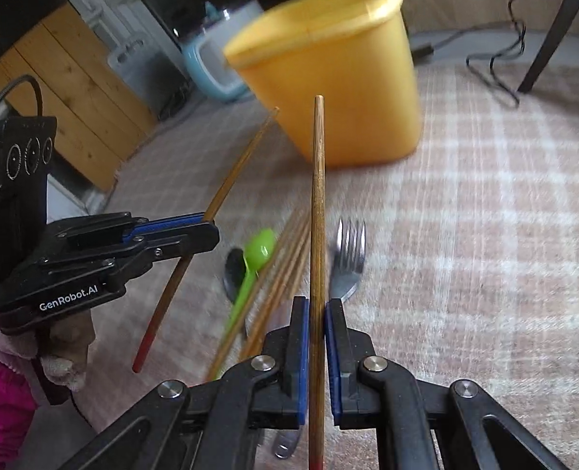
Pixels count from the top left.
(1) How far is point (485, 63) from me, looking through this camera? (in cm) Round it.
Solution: 26 centimetres
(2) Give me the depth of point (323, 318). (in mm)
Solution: 115 millimetres
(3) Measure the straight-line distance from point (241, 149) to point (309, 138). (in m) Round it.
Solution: 0.16 metres
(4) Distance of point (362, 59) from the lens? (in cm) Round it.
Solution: 16 centimetres
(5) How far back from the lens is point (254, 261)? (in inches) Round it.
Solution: 10 inches
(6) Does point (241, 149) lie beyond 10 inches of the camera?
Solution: yes
